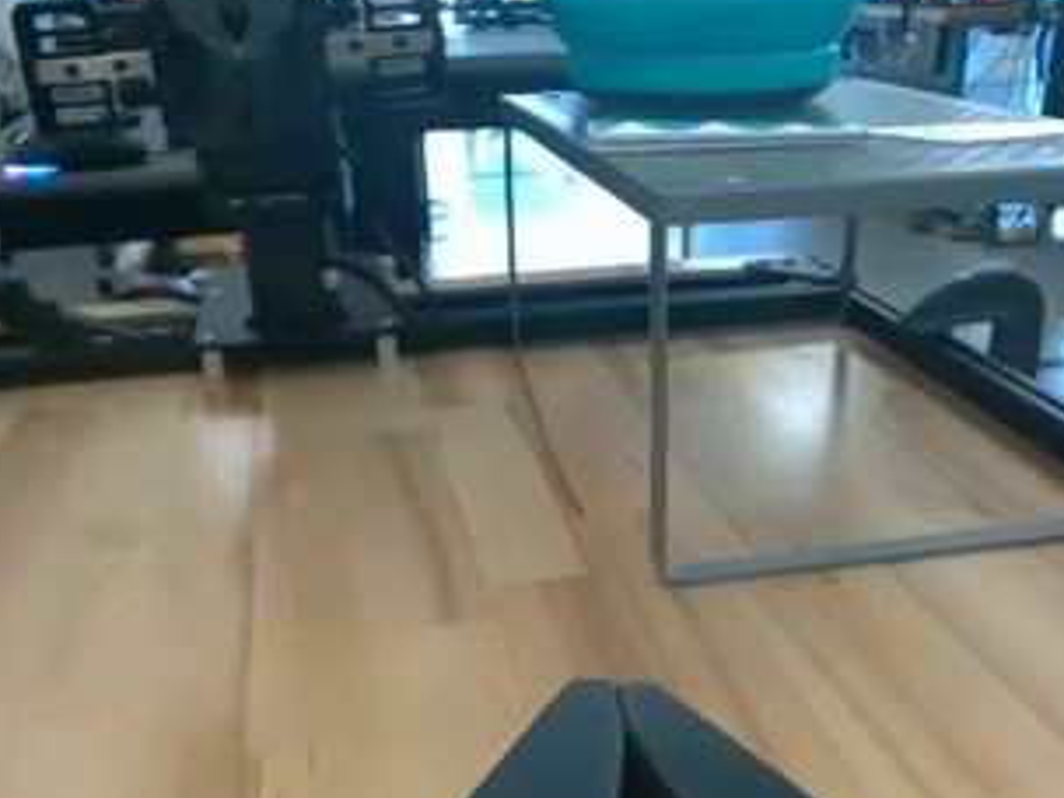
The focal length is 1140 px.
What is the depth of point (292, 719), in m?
0.38
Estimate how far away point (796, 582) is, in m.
0.46
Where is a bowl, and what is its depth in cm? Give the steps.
Pixel: (715, 5)
Edges: (552, 19), (857, 11)
Apparent size = √((857 - 552)² + (19 - 11)²) = 305 px
True size ≈ 14.3 cm
Distance = focal length · true size / apparent size = 1140 · 14.3 / 305 = 53.4 cm
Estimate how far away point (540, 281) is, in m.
0.77
